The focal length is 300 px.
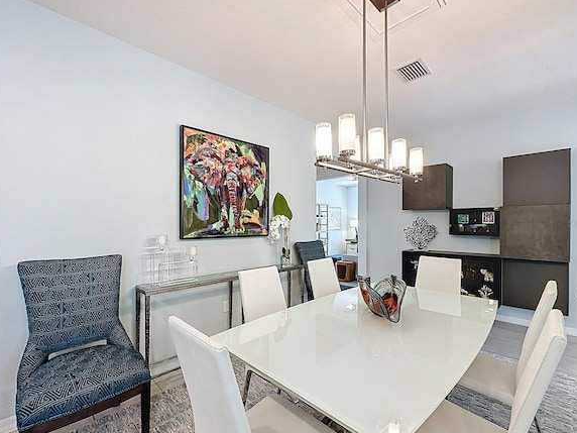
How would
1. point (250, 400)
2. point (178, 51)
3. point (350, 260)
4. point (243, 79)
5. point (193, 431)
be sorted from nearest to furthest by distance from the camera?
1. point (193, 431)
2. point (250, 400)
3. point (178, 51)
4. point (243, 79)
5. point (350, 260)

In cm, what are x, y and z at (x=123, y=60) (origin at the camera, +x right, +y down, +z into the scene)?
(-133, -126, 244)

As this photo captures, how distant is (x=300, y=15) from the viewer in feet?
6.93

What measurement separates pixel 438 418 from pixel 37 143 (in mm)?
2776

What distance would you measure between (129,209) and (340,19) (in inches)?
84.1

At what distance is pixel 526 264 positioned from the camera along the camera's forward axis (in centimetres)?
367

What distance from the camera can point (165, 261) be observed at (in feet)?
8.67

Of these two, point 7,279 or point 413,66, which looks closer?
point 7,279

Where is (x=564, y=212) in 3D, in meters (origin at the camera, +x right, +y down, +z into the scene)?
(3.04, -0.04, 3.38)

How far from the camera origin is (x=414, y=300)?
2.32 m

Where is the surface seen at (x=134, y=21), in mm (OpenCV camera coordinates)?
(-1105, -1394, 2179)

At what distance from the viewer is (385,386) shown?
3.66 ft

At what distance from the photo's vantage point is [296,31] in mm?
2281

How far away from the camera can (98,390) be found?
1533 mm

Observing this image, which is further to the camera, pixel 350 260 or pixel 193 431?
pixel 350 260

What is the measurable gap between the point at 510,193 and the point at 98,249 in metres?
4.50

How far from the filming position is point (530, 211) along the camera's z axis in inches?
141

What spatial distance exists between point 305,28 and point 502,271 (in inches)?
142

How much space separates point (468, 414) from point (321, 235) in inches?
325

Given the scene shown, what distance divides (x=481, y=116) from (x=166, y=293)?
14.5ft

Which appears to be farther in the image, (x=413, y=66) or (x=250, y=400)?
(x=413, y=66)

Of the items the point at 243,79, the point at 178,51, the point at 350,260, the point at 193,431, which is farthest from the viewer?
the point at 350,260

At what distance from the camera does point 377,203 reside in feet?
17.5
